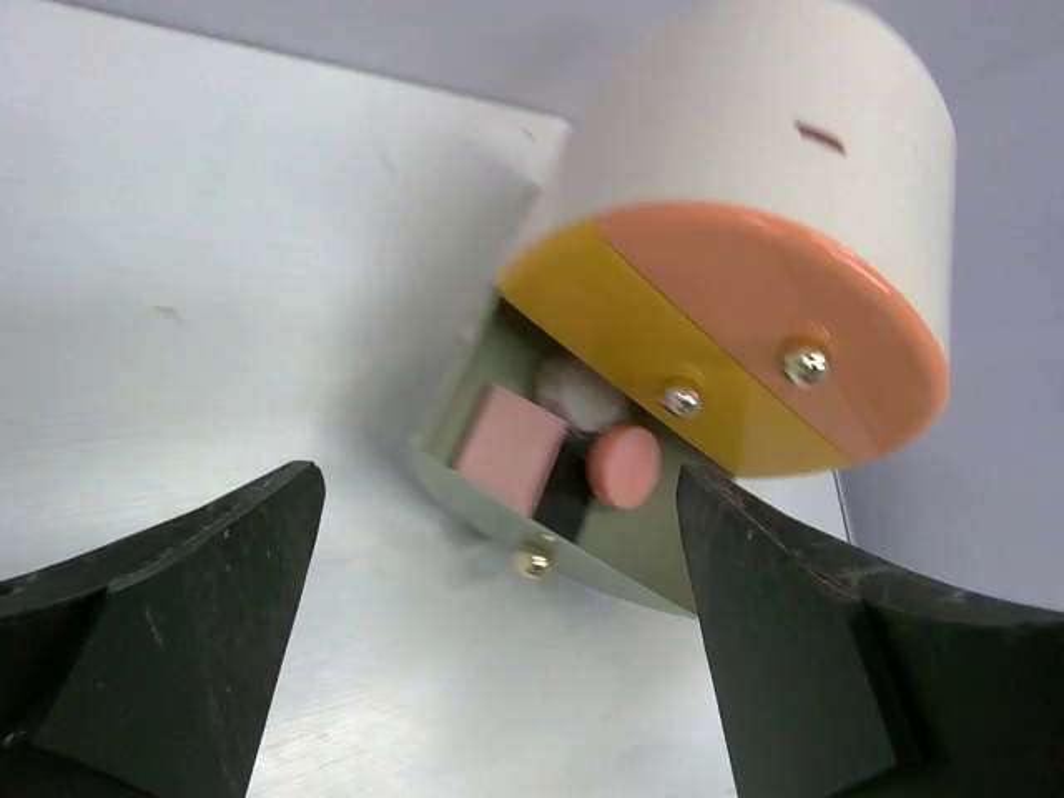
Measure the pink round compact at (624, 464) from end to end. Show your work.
Physical size ≈ 5.5 cm
Edge pixels: (611, 504), (637, 426)
Size in pixels = √((637 − 611)² + (504 − 426)²) = 82 px
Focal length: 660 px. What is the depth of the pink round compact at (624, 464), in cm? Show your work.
Depth = focal length × physical size / size in pixels = 660 × 5.5 / 82 = 44.3 cm
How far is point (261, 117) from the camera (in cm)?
39.5
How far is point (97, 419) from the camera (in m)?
0.320
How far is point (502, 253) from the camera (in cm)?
48.2
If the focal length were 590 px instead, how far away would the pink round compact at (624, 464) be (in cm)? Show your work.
Depth = focal length × physical size / size in pixels = 590 × 5.5 / 82 = 39.6 cm
